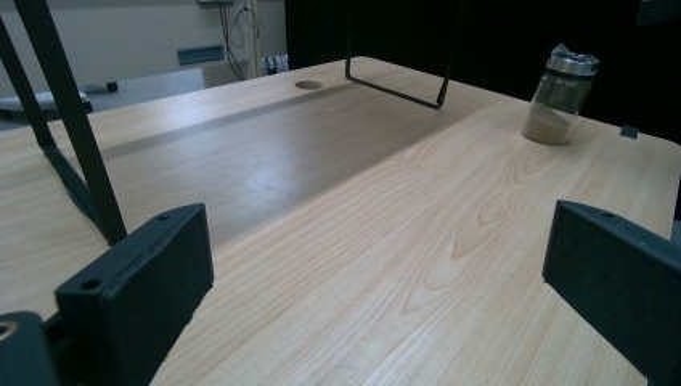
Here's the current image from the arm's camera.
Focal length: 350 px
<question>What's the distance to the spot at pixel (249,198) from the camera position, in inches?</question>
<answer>Roughly 13.9 in.</answer>
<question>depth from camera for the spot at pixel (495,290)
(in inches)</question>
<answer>Approximately 10.7 in.</answer>
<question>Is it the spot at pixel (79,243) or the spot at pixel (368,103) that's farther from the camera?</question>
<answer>The farther one is the spot at pixel (368,103).</answer>
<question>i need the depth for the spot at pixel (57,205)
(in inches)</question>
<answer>I'd estimate 12.5 in.</answer>
